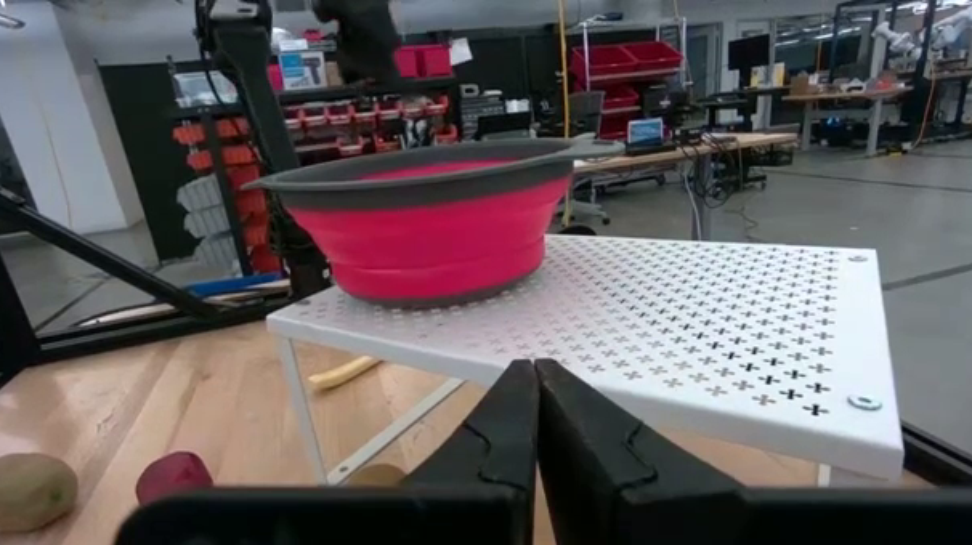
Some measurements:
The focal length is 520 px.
1. how far r the fingers from the white perforated metal stand located at [725, 335]
Close to 0.163 metres.
2. Would you say the end effector should go up or down, in its camera view, to point directly at the fruit located at [23, 488]?
Looks like down.
3. Am I to the right of the fruit located at [23, 488], meaning I should slide left? (yes/no)
Yes.
4. how far ahead of the gripper tips is the fruit located at [23, 488] along its axis
0.186 metres in the pointing direction.
